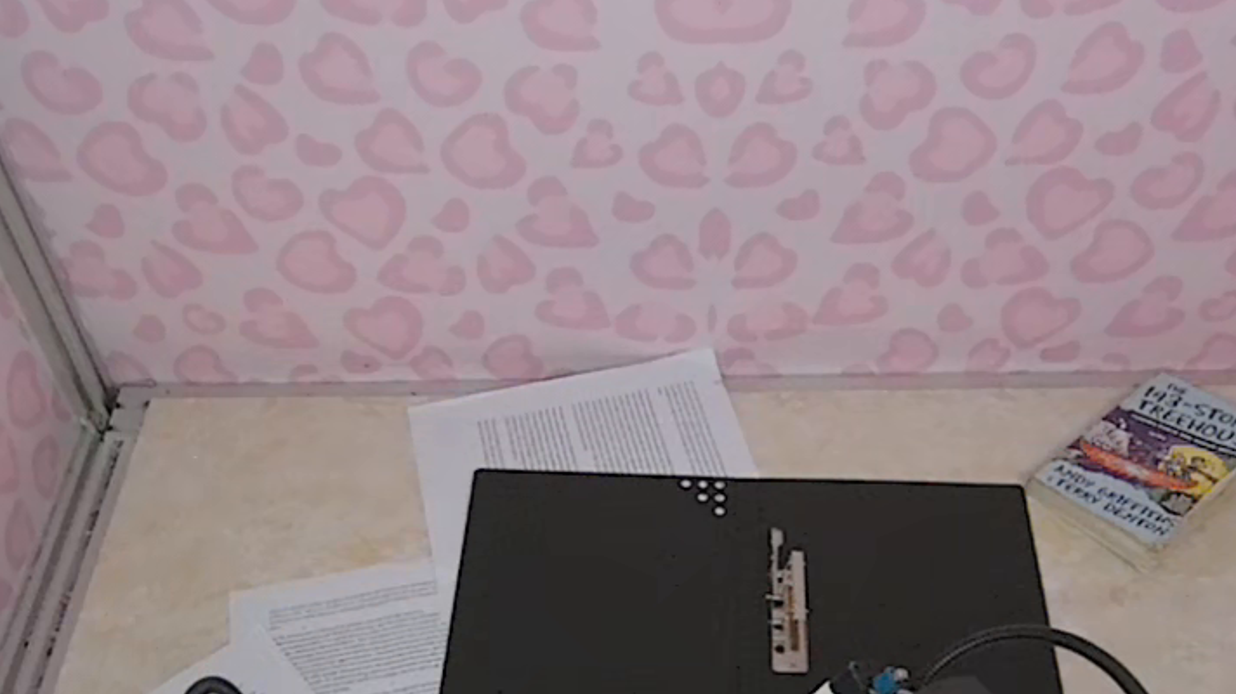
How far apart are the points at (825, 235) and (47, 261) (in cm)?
68.6
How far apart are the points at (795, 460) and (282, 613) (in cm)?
46.8
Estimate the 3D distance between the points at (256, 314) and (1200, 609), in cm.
87.1
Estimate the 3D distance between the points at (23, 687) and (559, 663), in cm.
43.9
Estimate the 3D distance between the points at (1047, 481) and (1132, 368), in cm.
21.5
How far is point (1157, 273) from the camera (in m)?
1.183
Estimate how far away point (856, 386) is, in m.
1.239
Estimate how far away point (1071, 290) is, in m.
1.195
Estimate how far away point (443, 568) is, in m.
1.094
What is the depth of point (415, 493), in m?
1.157
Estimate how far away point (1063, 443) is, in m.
1.183
